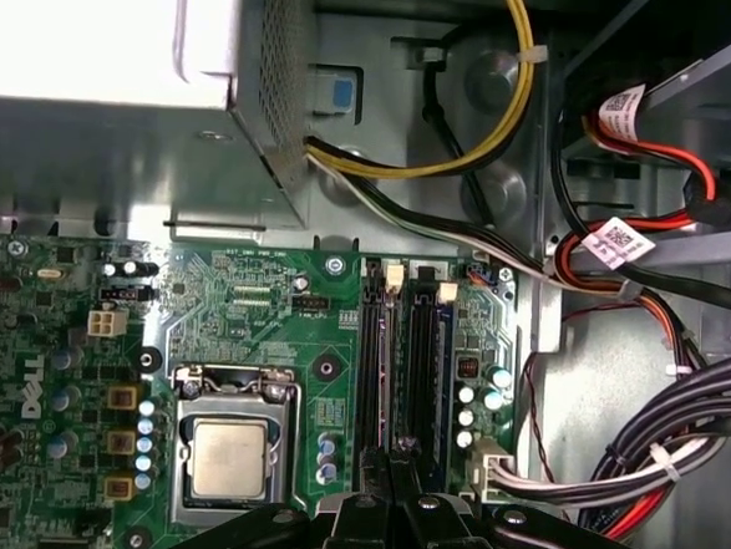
Q1. How far is the motherboard at (272, 306) located from the spot at (391, 24) (cm)? Answer in a sentence.
A1. Measured point to point, the motherboard at (272, 306) and the spot at (391, 24) are 13.8 centimeters apart.

Q2. What's the 3D distance the spot at (531, 151) to the spot at (127, 240) (cm)? Answer in a sentence.
A2. The spot at (531, 151) and the spot at (127, 240) sit about 18.1 centimeters from each other.

Q3. Along the viewing direction, how far away is the motherboard at (272, 306) (cm)? Answer in a sentence.
A3. The picture puts the motherboard at (272, 306) at a depth of 20.7 centimeters.

Q4. Please give distance of the spot at (471, 116) from the spot at (60, 374). In cm, please. Answer in a sentence.
A4. The distance separating the spot at (471, 116) and the spot at (60, 374) is roughly 21.0 centimeters.

Q5. What's the distance to the spot at (391, 24) from the camera position (cm)? Answer in a sentence.
A5. The spot at (391, 24) is at a depth of 22.4 centimeters.

Q6. What's the 3D distance the spot at (31, 250) to the spot at (548, 137) (cm)? Answer in a sentence.
A6. Taking depth into account, the spot at (31, 250) and the spot at (548, 137) are 22.8 centimeters apart.

Q7. Work out how far the spot at (127, 240) is from the camera's viewpoint. In cm, please. Answer in a sentence.
A7. The spot at (127, 240) appears at a camera distance of 20.4 centimeters.

